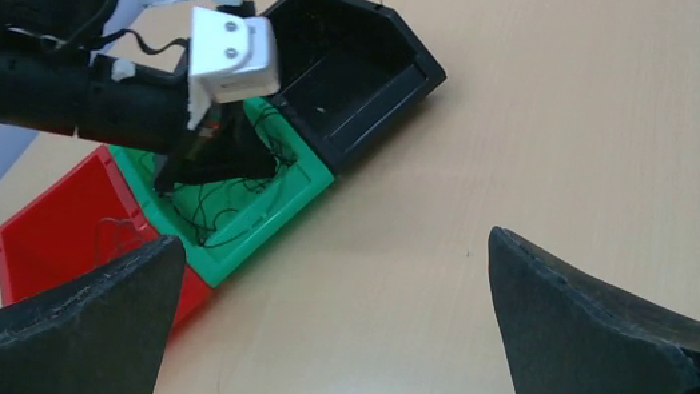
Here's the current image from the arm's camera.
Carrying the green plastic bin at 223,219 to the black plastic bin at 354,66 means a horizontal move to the right in the frame.
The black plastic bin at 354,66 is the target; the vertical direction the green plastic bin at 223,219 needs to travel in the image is up.
